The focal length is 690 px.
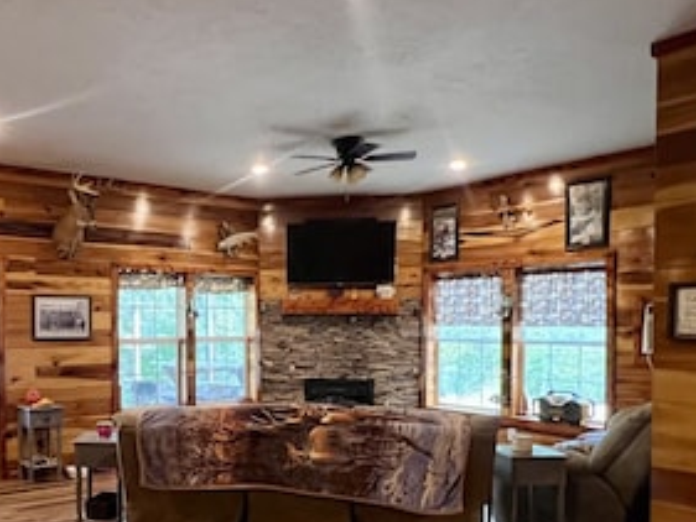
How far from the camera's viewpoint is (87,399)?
627cm

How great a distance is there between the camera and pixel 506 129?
5731 mm

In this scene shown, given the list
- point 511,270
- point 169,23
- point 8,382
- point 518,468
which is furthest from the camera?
point 511,270

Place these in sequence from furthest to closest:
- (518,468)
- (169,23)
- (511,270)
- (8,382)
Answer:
(511,270), (8,382), (518,468), (169,23)

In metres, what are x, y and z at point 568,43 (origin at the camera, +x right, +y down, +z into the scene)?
(1.06, -1.09, 4.11)

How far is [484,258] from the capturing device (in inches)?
290

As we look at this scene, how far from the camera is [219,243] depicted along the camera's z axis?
294 inches

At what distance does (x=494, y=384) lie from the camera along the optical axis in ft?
23.8

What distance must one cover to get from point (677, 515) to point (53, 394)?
484cm

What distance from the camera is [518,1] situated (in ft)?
11.6

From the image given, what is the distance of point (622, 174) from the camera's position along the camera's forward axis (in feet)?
21.7

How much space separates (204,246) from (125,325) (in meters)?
1.25

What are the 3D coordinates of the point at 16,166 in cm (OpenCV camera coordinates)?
(-297, -87, 585)

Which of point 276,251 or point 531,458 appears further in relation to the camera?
point 276,251

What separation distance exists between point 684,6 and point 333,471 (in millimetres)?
2813

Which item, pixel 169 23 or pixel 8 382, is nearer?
pixel 169 23

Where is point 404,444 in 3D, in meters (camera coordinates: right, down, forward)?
(0.30, 1.06, 4.07)

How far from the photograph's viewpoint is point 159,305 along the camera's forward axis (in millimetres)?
7008

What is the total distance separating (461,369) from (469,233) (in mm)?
1377

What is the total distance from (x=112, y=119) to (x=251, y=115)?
3.21 feet

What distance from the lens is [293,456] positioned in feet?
13.2

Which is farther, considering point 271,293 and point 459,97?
point 271,293

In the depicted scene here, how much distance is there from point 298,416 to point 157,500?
989 mm
